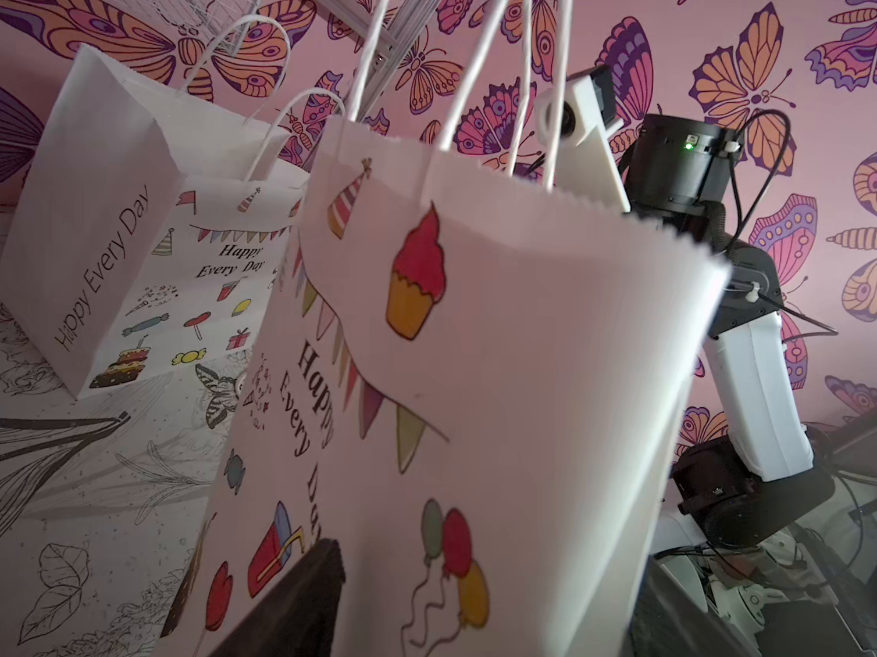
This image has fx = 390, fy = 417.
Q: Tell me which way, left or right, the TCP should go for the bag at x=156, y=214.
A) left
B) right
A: A
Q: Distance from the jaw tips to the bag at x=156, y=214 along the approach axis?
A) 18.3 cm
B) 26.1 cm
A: B
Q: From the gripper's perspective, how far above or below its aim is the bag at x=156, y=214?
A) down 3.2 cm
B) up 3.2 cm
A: B
